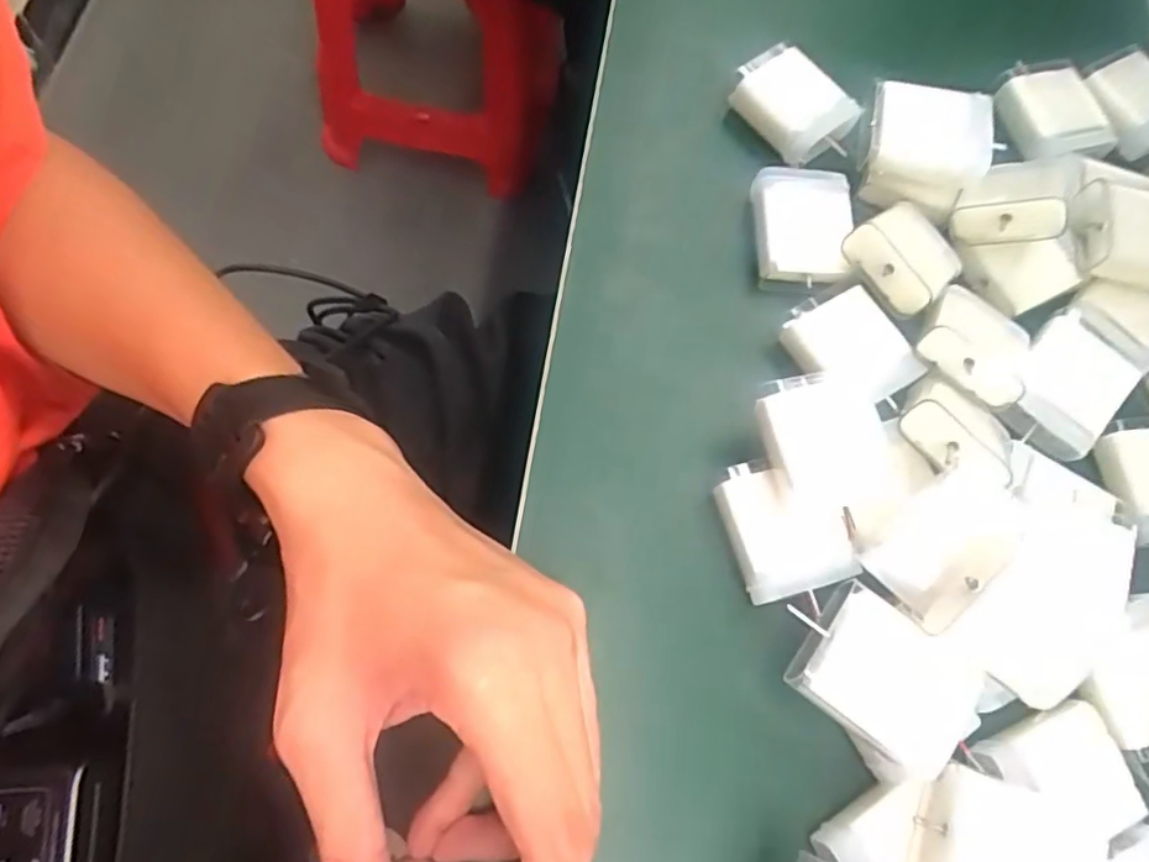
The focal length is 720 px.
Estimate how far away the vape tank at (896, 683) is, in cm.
24.1
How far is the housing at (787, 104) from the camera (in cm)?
33.9
